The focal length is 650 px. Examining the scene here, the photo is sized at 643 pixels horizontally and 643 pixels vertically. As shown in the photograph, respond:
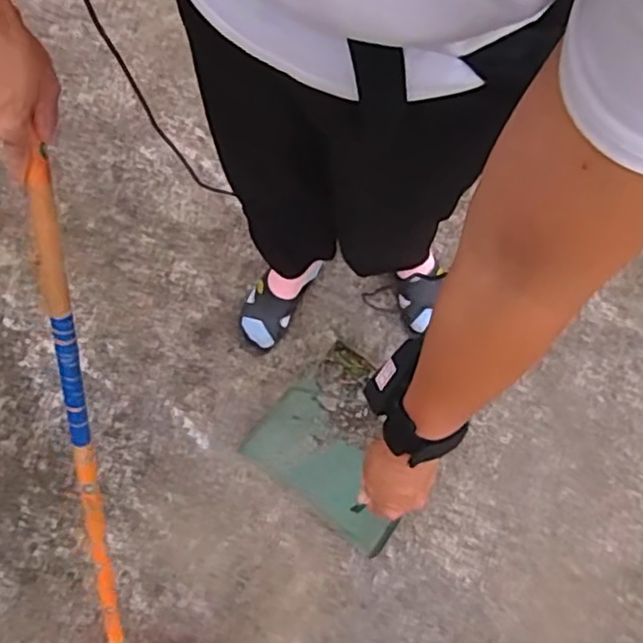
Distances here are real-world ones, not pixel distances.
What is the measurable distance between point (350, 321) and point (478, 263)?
0.827 meters

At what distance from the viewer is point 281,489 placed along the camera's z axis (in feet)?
3.672

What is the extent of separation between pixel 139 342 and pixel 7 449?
0.283m

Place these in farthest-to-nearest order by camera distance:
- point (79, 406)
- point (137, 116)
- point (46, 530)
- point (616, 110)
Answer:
point (137, 116) → point (46, 530) → point (79, 406) → point (616, 110)

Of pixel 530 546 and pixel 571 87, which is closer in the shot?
pixel 571 87

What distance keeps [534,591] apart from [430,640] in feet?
0.632

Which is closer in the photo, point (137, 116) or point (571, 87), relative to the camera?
point (571, 87)

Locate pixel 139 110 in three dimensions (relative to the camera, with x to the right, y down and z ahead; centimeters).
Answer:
(-34.9, -40.3, 124.4)

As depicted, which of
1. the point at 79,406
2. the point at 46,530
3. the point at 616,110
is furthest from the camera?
the point at 46,530

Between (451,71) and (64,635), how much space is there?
41.79 inches

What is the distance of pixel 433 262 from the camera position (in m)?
1.165

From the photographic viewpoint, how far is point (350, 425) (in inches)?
44.36

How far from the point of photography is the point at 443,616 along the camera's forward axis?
42.86 inches

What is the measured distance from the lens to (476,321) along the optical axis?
367 mm

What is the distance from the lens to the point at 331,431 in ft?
3.719

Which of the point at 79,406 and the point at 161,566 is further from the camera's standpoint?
the point at 161,566

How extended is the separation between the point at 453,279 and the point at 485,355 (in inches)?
1.88

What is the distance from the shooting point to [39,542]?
1.082 m

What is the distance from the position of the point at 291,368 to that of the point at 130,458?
31.7 centimetres

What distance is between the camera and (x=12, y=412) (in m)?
1.116

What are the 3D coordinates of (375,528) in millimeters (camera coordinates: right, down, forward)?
(91, 353, 1106)

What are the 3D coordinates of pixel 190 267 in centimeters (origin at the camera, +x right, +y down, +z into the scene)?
(-23.8, -9.9, 118.3)

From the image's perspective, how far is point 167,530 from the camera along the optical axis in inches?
43.44
